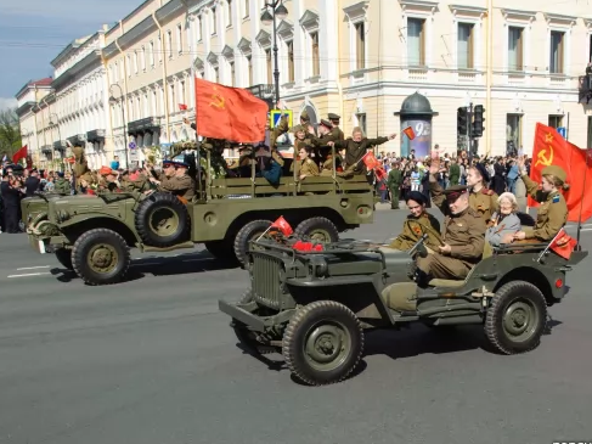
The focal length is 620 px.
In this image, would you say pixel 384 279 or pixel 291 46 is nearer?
pixel 384 279

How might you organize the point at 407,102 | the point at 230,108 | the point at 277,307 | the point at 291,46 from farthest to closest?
1. the point at 291,46
2. the point at 407,102
3. the point at 230,108
4. the point at 277,307

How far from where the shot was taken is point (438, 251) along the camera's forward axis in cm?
610

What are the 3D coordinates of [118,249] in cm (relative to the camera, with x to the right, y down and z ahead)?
(-283, 45, 975)

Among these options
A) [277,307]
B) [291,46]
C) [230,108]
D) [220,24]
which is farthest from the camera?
[220,24]

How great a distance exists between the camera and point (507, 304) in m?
5.98

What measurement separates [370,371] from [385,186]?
62.1ft

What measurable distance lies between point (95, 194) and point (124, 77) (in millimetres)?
59231

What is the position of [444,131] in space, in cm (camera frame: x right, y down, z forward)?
(745, -453, 3145)

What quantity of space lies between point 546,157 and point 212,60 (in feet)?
135

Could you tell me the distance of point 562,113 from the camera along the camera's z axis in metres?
36.7

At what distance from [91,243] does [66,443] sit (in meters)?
5.59

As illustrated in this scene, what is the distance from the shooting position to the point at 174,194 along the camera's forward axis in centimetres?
1053

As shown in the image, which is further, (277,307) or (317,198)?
(317,198)

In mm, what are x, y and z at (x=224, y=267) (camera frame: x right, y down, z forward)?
(-1307, 818, 11224)

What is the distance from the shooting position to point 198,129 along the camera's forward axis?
9.77 meters

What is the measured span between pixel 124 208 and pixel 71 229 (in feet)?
2.95

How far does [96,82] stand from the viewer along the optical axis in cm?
7438

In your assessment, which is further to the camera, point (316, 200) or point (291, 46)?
point (291, 46)

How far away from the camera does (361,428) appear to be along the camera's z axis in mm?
4524

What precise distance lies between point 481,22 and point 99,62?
5202cm

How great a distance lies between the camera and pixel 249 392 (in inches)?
206

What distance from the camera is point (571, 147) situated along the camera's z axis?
7.00 m
